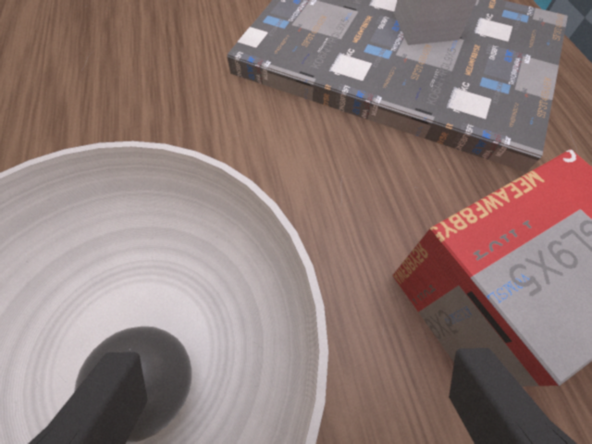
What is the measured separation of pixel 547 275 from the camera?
11.9 cm

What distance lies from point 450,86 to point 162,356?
0.230 metres

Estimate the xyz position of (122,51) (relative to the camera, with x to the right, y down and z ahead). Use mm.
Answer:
(-138, -136, 267)

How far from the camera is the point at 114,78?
254 millimetres

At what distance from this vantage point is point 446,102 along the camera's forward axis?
0.714 feet

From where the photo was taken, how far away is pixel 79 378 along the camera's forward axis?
123 millimetres

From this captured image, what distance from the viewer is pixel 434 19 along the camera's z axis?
8.98 inches

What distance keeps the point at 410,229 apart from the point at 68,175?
180 mm

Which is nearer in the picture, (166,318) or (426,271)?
(426,271)

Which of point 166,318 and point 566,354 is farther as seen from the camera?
point 166,318

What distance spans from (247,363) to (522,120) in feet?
0.705

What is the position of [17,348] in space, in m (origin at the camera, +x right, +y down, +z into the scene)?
(-0.132, 0.060, 0.159)

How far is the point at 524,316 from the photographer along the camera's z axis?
0.113 meters

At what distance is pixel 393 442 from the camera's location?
148mm

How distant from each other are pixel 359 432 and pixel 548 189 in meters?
0.131

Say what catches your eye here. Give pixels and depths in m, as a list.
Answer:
- book (416, 83): 0.225 m
- bowl (164, 270): 0.180 m
- box (513, 274): 0.119 m
- ball (158, 374): 0.123 m

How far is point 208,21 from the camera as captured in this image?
283 millimetres
